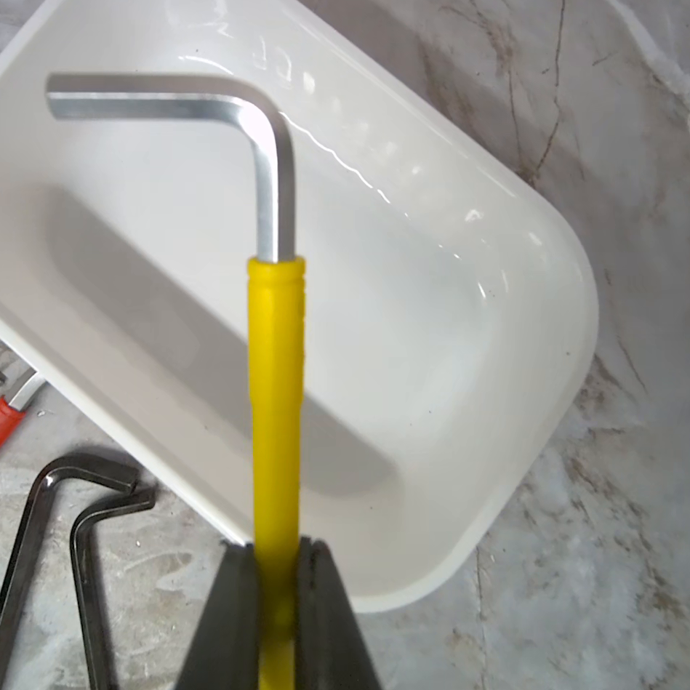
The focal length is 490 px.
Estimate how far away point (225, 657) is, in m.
0.066
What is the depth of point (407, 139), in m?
0.208
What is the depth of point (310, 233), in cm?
24.6
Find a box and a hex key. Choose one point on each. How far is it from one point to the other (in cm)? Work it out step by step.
Box: at (497, 280), depth ≈ 23.1 cm
Hex key: at (275, 348), depth ≈ 7.6 cm
Difference in the image plane ≈ 10.4 cm
Depth difference = 23.1 - 7.6 = 15.5 cm
Straight-line distance = √(difference in the image plane² + depth difference²) = √(10.4² + 15.5²) = 18.7 cm
